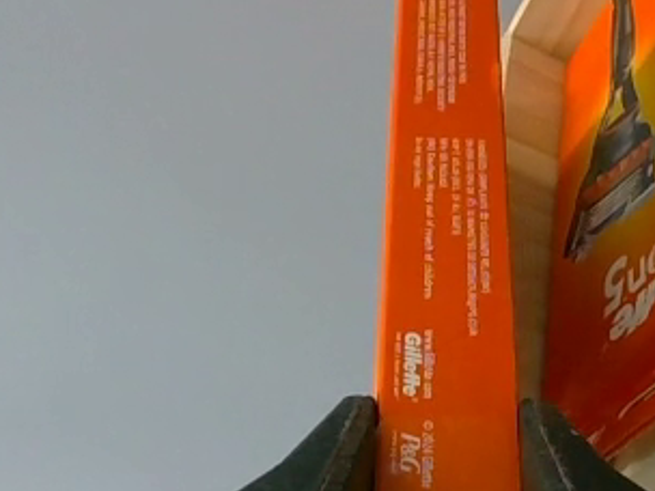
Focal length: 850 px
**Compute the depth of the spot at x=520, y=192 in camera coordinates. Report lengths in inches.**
The camera is 11.6 in from the spot at x=520, y=192.

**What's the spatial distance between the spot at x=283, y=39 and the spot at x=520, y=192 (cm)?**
Around 17.6 cm, point to point.

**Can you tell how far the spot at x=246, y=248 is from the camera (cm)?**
Close to 53.6 cm.

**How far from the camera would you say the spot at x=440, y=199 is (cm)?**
Approximately 16.3 cm.

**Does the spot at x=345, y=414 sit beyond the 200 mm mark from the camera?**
Nope.

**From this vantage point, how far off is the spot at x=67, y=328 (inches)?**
Maybe 24.4 in.

